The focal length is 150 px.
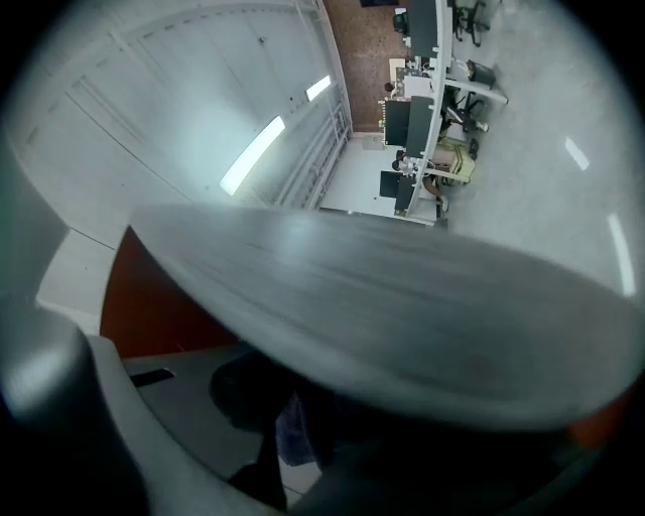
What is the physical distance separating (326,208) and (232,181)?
2.518m

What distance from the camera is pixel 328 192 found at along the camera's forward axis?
3630mm

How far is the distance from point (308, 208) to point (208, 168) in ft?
7.138

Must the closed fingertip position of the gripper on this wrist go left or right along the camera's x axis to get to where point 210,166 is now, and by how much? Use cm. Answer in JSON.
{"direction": "left", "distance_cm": 124.8}

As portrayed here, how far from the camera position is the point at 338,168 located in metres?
3.774

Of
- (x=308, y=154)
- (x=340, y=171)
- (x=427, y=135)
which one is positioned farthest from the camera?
(x=340, y=171)

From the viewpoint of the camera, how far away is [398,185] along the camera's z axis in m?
2.296

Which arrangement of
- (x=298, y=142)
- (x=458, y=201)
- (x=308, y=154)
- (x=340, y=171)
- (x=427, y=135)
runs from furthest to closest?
(x=340, y=171), (x=308, y=154), (x=298, y=142), (x=458, y=201), (x=427, y=135)

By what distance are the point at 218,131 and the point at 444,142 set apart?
297.3 cm

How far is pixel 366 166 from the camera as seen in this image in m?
3.522

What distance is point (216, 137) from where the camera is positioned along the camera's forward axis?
125.0 centimetres

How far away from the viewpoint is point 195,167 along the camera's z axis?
118.3 cm

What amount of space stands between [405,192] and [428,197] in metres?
0.832

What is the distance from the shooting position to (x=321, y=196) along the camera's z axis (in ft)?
11.686

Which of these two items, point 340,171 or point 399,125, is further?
point 340,171

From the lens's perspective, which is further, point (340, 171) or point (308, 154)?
point (340, 171)

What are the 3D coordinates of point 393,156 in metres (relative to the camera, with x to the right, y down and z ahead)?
(1.836, -2.561, 3.366)

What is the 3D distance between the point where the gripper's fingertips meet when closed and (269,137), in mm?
2015

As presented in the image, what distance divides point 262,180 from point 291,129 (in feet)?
3.890

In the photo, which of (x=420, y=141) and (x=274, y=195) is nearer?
(x=420, y=141)

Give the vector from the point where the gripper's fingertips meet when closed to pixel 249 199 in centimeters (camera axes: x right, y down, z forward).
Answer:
(-102.3, -83.6, 184.0)

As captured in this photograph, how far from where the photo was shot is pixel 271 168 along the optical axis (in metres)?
2.137

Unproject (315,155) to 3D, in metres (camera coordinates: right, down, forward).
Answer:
(-0.156, -2.194, 3.022)

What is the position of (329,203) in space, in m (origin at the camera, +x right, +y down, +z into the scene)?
(0.144, -1.242, 3.539)

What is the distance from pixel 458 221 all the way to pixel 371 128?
3.832 m

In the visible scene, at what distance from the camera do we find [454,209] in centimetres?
196.7
